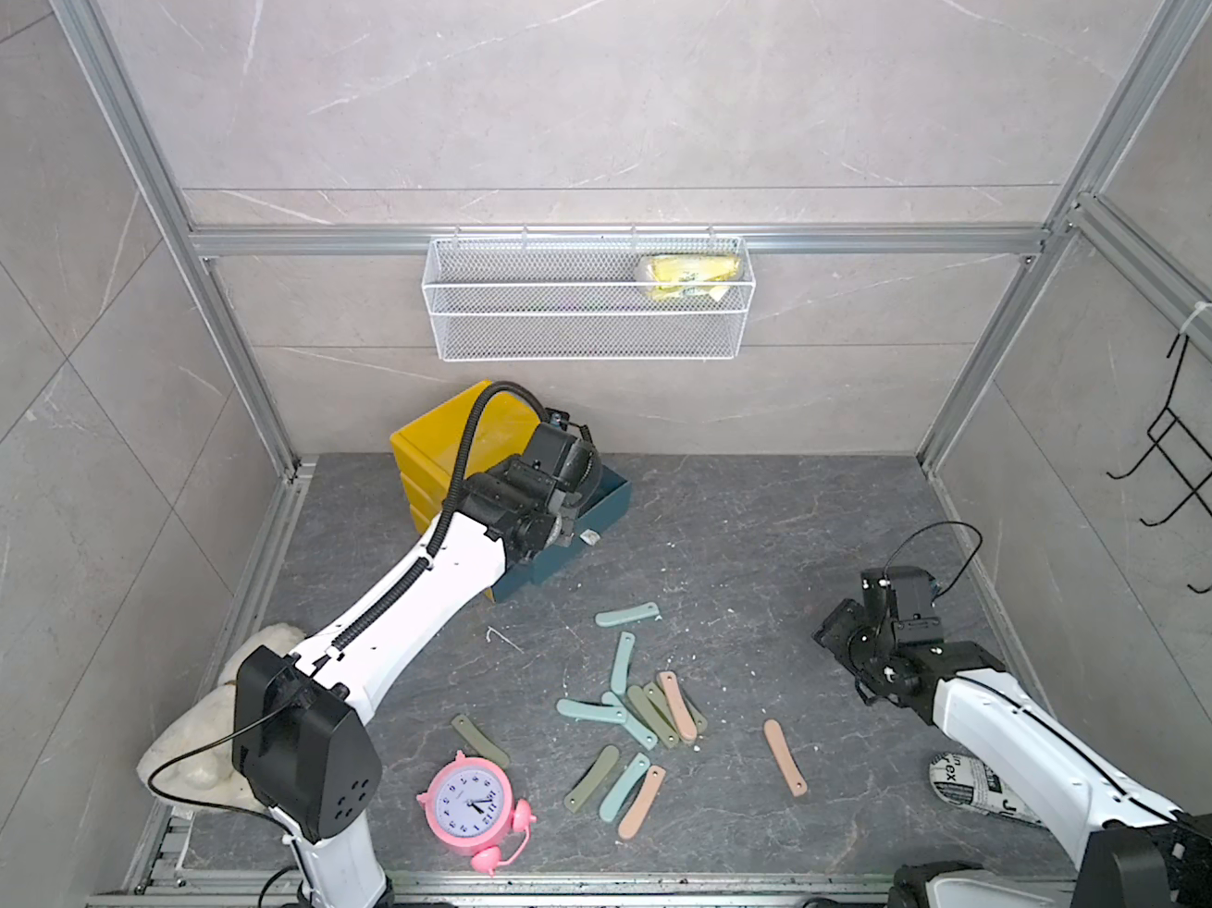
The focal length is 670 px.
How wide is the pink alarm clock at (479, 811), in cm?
9.8
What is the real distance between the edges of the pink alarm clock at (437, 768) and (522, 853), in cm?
14.3
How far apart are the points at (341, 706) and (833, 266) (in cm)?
90.7
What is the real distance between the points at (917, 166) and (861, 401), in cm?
39.6
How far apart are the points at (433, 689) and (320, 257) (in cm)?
63.9
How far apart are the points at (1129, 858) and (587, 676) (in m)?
0.635
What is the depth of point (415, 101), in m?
0.807
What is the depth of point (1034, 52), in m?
0.782
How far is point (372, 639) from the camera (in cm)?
48.8
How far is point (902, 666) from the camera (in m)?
0.635
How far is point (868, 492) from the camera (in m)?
1.190
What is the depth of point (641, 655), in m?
0.981
